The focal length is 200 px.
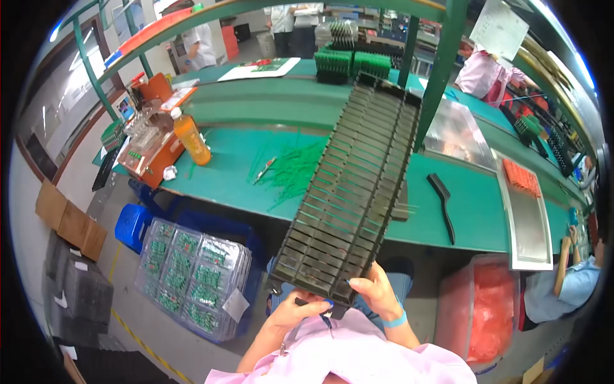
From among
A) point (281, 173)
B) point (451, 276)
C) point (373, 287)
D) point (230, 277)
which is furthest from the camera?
point (451, 276)

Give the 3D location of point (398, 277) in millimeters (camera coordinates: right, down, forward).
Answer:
(318, 303, 610)

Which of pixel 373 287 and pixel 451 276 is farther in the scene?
pixel 451 276

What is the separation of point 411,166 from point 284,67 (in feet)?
2.981

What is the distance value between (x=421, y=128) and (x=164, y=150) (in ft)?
2.780

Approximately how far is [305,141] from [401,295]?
24.42 inches

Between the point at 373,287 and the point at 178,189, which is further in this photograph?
the point at 178,189

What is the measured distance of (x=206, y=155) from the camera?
1.884ft

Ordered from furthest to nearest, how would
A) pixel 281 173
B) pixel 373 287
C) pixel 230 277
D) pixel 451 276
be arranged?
pixel 451 276 > pixel 230 277 > pixel 281 173 > pixel 373 287

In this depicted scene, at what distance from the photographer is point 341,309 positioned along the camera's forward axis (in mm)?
278

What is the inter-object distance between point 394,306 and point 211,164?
634mm

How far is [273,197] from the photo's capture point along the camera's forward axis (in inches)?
20.32

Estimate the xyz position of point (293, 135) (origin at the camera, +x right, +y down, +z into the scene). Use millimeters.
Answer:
(-57, -193, 636)

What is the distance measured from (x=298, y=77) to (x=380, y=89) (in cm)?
67.6

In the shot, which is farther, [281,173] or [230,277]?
[230,277]

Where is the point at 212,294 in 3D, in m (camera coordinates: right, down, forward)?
(-0.366, 0.381, 0.596)

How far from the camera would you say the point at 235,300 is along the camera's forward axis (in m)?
0.617

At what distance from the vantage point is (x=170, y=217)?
956 millimetres

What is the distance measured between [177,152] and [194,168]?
0.395 ft

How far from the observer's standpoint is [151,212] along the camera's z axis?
1.020m

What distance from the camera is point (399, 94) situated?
1.147 ft

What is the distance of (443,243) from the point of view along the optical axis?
420 mm

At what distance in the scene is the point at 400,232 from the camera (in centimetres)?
44.0
